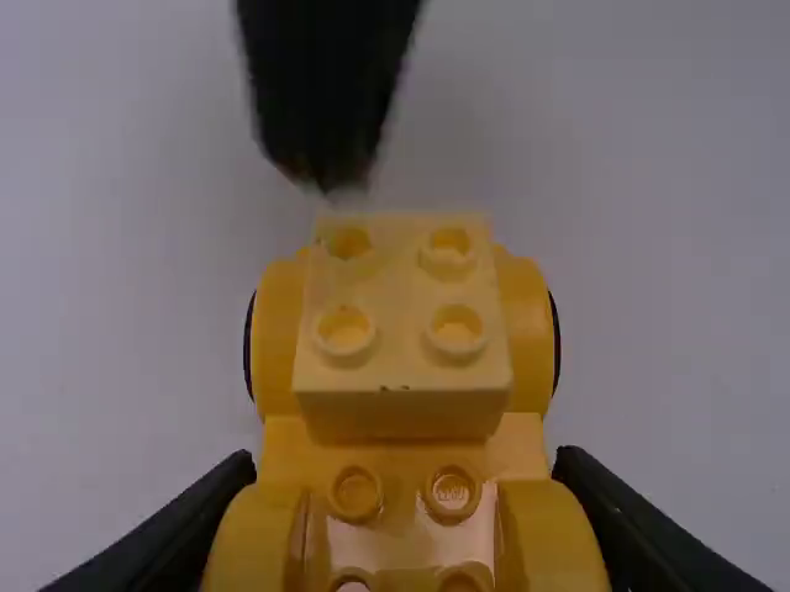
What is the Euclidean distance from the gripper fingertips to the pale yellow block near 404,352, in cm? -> 3.4
